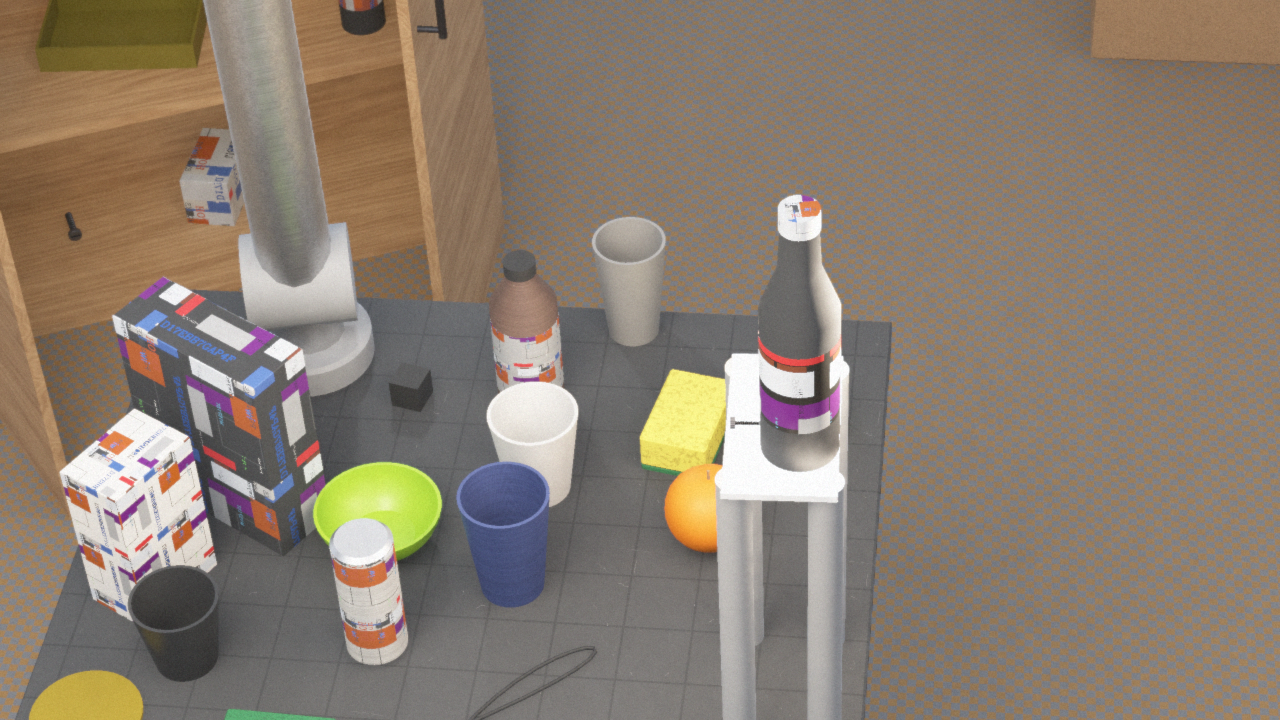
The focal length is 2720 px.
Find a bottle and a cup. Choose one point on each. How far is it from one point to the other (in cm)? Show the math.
Bottle: pixel (525, 325), depth ≈ 246.9 cm
Cup: pixel (178, 620), depth ≈ 234.7 cm
Difference across the image ≈ 39.0 cm
Depth difference = 246.9 − 234.7 = 12.2 cm
Straight-line distance = √(difference across the image² + depth difference²) = √(39.0² + 12.2²) = 40.9 cm
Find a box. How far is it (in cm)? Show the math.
Position in the image: (136, 507)
Opposite edges: (75, 530), (202, 497)
Size in pixels = √((202 − 75)² + (530 − 497)²) = 131 px
Real size ≈ 11.2 cm
Depth = focal length × real size / size in pixels = 2720 × 11.2 / 131 = 232.5 cm
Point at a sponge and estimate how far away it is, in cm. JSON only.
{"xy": [685, 424], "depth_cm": 247.0}
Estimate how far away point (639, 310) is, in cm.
257.3
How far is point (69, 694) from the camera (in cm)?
231.2
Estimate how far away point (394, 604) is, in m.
2.287
